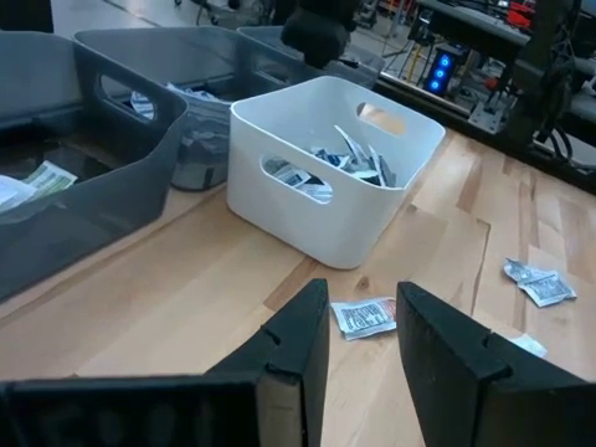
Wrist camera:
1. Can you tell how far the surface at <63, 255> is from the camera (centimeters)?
about 24.8 cm
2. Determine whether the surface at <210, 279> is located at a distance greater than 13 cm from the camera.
yes
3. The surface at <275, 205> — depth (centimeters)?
about 31.2 cm
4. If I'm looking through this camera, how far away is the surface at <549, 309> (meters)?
about 0.341 m
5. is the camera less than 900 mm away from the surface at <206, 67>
yes
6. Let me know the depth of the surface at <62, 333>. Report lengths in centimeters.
about 22.1 cm
